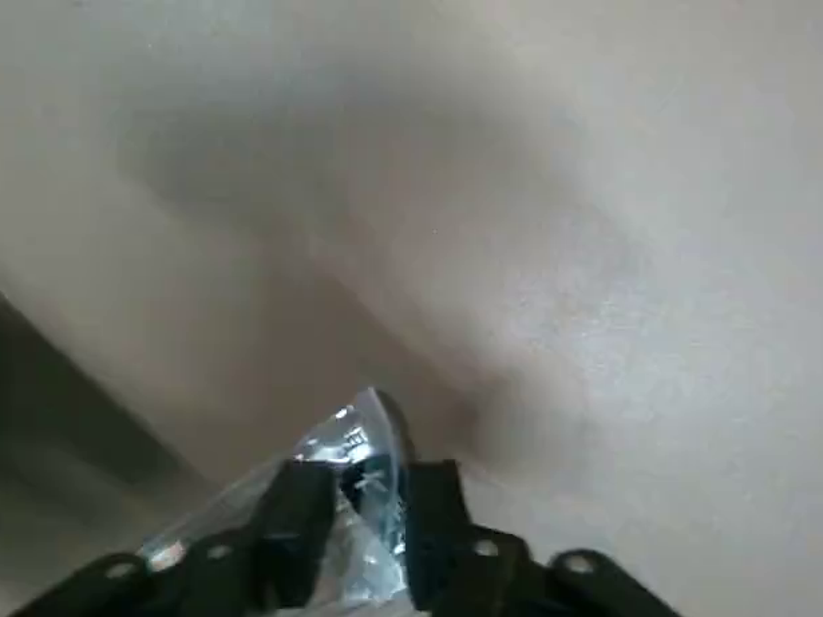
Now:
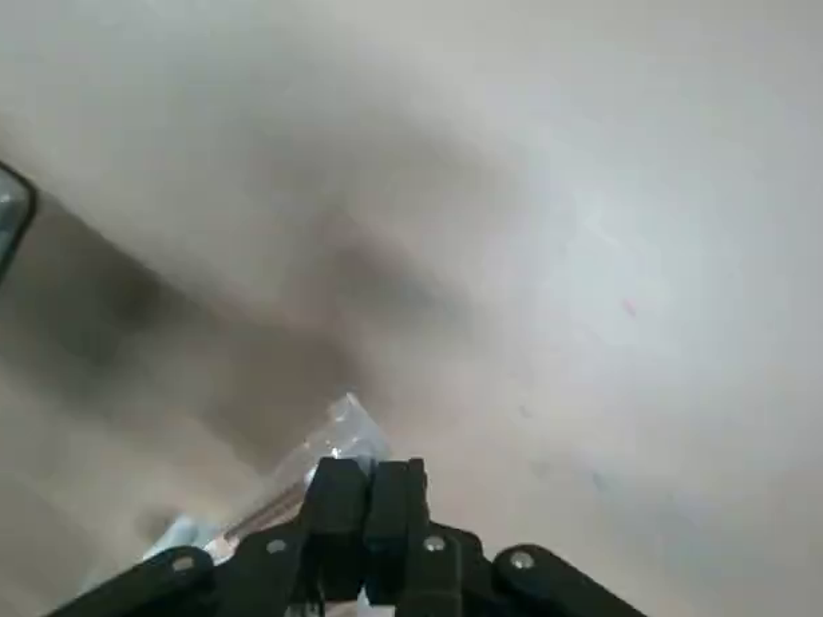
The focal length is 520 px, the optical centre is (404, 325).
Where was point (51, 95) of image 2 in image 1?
[33, 147]
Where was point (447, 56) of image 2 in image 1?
[734, 191]
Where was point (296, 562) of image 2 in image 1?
on the gripper
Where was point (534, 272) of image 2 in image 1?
[788, 536]
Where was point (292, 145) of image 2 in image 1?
[436, 289]
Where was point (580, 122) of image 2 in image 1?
out of view
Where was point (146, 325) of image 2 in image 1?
[143, 518]
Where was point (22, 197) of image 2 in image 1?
out of view
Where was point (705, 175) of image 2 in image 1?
out of view
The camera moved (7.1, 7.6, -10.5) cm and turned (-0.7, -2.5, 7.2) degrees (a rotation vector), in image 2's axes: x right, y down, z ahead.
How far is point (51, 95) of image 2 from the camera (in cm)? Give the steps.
In image 1: (33, 147)
Lens distortion: small
With the camera's turn undone = (33, 147) rotated by (0.7, 2.5, -7.2) degrees = (46, 191)
Parallax in y = 191 − 95 = 96 px
Pixels from centre = 191 − 325 = -134 px
Depth = (focal length × move down − pixels from centre × move ahead) ÷ parallax = (520 × 7.6 − (-134) × (-10.5)) ÷ 96 = (3952 − 1407) ÷ 96 = 2545 ÷ 96 = 26.5 cm
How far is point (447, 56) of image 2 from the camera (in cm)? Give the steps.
In image 1: (734, 191)
Lens distortion: small
With the camera's turn undone = (734, 191) rotated by (0.7, 2.5, -7.2) degrees = (747, 137)
Parallax in x = 747 − 447 = 300 px
Pixels from centre = 747 − 404 = 343 px
Depth = (focal length × move right − pixels from centre × move ahead) ÷ parallax = (520 × 7.1 − 343 × (-10.5)) ÷ 300 = (3692 − (-3601.5)) ÷ 300 = 7293.5 ÷ 300 = 24.3 cm
